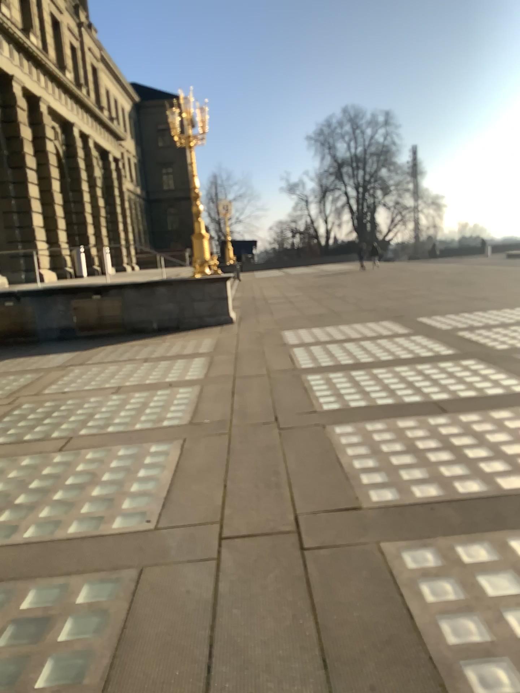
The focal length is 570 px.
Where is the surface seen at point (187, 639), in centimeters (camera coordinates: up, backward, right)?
(-124, -234, -30)

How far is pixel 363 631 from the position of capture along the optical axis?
229 cm

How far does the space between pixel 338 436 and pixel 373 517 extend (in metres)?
1.42

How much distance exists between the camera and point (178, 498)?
12.3 ft

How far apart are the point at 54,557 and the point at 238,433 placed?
2.14 metres

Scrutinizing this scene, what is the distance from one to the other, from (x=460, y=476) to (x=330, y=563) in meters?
1.28

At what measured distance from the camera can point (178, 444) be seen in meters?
4.82

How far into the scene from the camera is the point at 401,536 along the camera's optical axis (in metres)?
2.99

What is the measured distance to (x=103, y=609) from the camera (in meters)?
2.59

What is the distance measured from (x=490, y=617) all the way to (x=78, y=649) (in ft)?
5.54

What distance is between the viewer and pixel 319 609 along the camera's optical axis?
8.03 feet

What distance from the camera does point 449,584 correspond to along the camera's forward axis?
2523mm

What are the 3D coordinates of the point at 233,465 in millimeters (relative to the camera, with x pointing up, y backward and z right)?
(-947, -4227, -194)

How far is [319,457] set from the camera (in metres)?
4.22

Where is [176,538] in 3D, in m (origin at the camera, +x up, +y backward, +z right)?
(-1.12, -3.18, -0.46)

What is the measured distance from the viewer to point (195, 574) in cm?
280
